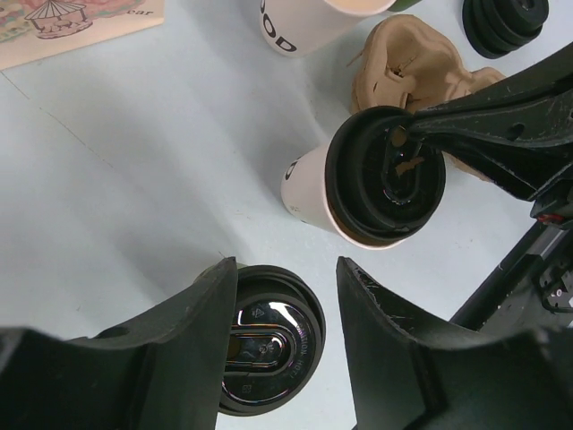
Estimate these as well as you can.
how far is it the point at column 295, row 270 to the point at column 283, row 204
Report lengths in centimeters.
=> 6.4 cm
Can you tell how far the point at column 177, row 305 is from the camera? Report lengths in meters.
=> 0.092 m
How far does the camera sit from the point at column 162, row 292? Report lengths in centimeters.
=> 29.1 cm
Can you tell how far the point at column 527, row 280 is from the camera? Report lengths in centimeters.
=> 45.5 cm
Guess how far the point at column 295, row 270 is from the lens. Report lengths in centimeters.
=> 33.5 cm
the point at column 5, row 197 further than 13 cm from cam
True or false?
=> True
